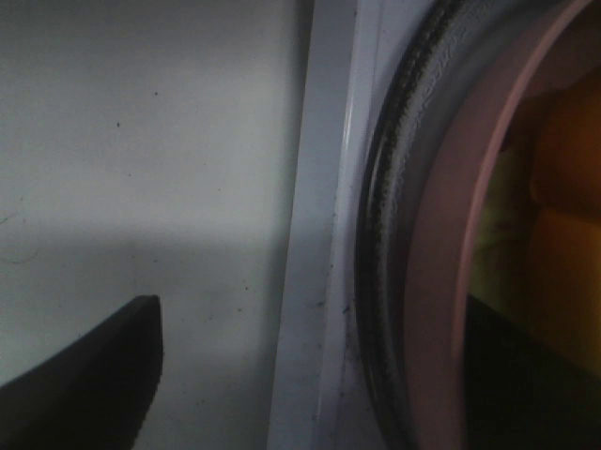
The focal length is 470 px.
| gripper centering move for the sandwich at <564, 187> | Right 72 mm and up 31 mm. |
| fingertip plane to the sandwich at <564, 187> | 19 mm. |
